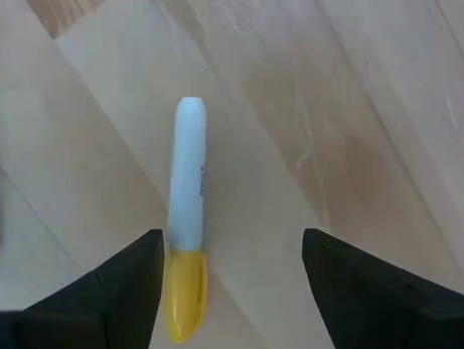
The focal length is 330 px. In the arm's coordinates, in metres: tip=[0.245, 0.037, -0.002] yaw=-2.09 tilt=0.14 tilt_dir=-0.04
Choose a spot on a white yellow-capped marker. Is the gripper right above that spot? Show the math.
White yellow-capped marker: at (186, 216)
Spot straight below the gripper: (233, 229)
Gap right in the picture: about -0.016 m
Gap up in the picture: about 0.006 m
Picture right, in the arm's axes = (cos(yaw), sin(yaw)) = (cos(-2.09), sin(-2.09)) = (-0.496, -0.868)
Picture up, in the arm's axes = (-sin(yaw), cos(yaw)) = (0.868, -0.496)
Move = gap right * picture right + gap up * picture up = -0.016 * (-0.496, -0.868) + 0.006 * (0.868, -0.496) = (0.013, 0.011) m
New position = tip + move = (0.245, 0.037) + (0.013, 0.011) = (0.258, 0.048) m
Length of the move = sqrt(0.013^2 + 0.011^2) = 0.017 m
Lined up (within 0.02 m)? 0.017 < 0.02, so yes
